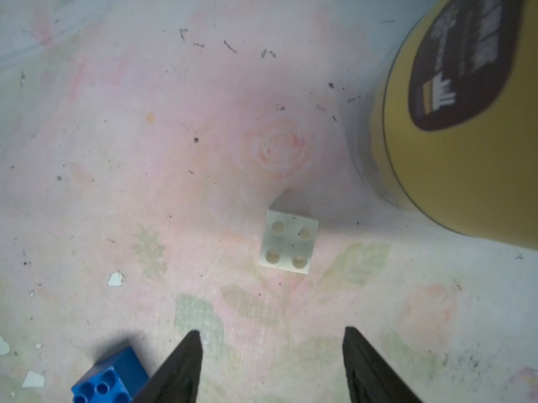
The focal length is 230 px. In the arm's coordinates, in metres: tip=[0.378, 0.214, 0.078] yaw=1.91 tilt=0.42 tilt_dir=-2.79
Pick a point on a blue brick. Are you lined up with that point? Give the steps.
Blue brick: at (114, 379)
Where the gripper would land: (267, 278)
Error right in the image ~ -0.098 m
Error up in the image ~ -0.056 m
Image right, in the arm's axes = (cos(yaw), sin(yaw)) = (cos(1.91), sin(1.91)) = (-0.333, 0.943)
Image up, in the arm's axes = (-sin(yaw), cos(yaw)) = (-0.943, -0.333)
Move = error right * image right + error up * image up = -0.098 * (-0.333, 0.943) + (-0.056) * (-0.943, -0.333) = (0.085, -0.074) m
New position = tip + move = (0.378, 0.214) + (0.085, -0.074) = (0.463, 0.140) m
Distance to move = sqrt(0.085**2 + (-0.074)**2) = 0.113 m
Lined up (within 0.02 m)? 0.113 >= 0.02, so no
